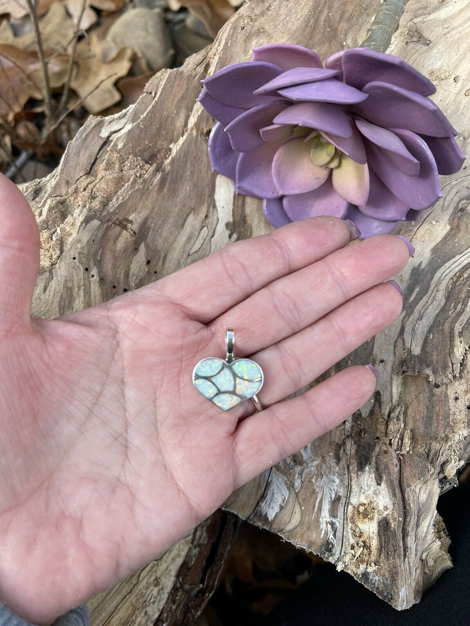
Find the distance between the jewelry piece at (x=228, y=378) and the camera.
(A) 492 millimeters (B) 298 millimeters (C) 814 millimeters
B
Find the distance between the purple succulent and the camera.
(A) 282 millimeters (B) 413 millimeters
A
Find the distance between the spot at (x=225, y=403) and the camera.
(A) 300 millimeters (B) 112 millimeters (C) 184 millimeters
A
